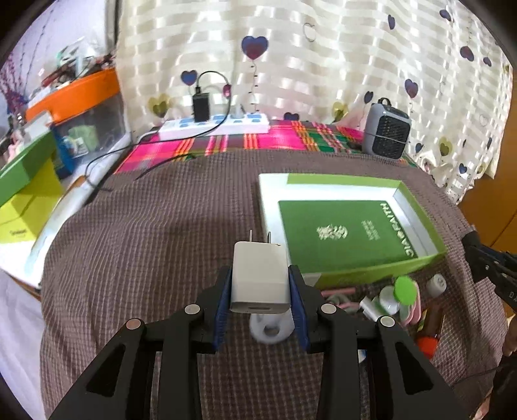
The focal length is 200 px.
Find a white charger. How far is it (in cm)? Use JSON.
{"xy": [259, 273], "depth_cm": 10.4}
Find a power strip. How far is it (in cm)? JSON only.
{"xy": [252, 123], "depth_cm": 40.4}
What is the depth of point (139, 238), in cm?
20.4
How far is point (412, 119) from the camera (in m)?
0.437
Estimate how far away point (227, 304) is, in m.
0.094
